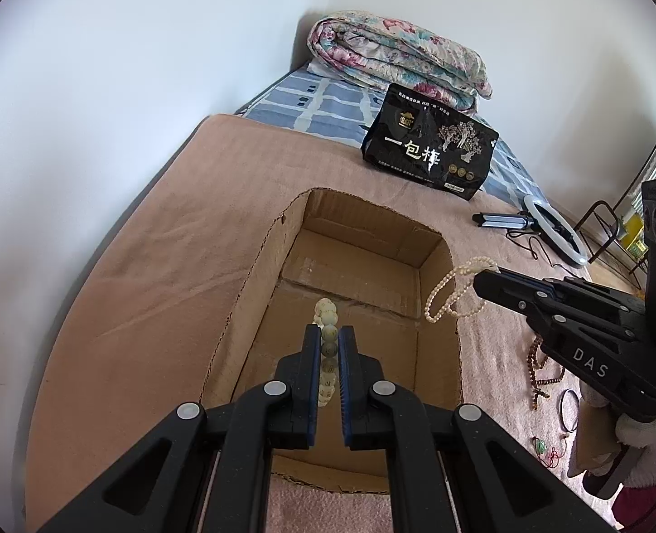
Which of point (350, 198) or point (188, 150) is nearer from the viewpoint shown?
point (350, 198)

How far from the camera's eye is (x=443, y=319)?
243 mm

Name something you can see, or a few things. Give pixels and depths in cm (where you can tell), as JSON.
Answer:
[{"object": "thin dark bangle", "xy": [569, 407]}, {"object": "red cord", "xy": [544, 450]}, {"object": "black snack bag", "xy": [431, 151], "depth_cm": 43.5}, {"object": "brown bead necklace", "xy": [539, 371]}, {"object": "folded floral quilt", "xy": [399, 54], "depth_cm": 78.4}, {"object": "open cardboard box", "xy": [435, 267], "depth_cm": 29.1}]

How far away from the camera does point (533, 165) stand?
1.432 m

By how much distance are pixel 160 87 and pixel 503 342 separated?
0.563 metres

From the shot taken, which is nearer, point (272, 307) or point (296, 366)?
point (296, 366)

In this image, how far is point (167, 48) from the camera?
0.233 meters

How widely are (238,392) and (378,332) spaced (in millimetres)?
142

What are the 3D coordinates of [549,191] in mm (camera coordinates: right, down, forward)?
(1647, -552, 1531)

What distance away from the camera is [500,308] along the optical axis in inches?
13.22

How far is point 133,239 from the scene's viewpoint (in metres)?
0.257

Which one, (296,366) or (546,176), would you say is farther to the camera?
(546,176)

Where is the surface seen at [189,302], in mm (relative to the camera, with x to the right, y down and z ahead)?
(-129, 33, 237)

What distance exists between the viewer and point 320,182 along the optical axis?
400mm

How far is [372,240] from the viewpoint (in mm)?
321

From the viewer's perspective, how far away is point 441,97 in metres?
0.886

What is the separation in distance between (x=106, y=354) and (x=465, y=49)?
1.273 m

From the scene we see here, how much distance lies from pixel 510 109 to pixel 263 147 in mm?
1613
